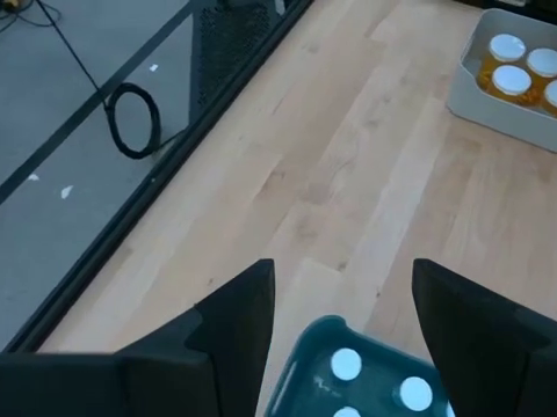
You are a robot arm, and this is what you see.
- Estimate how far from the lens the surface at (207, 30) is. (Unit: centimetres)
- 104.5 centimeters, roughly.
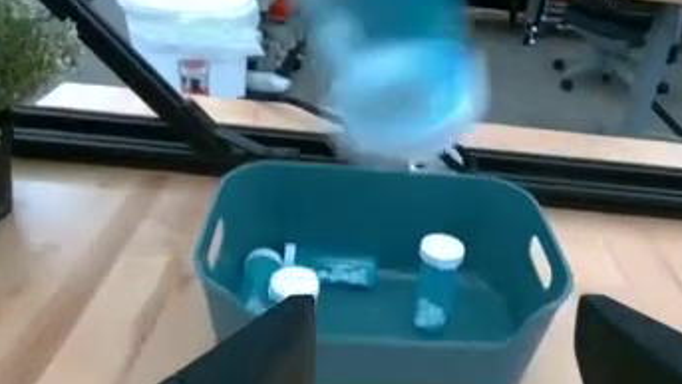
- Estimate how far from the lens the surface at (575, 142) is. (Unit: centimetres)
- 69.2 centimeters, roughly.
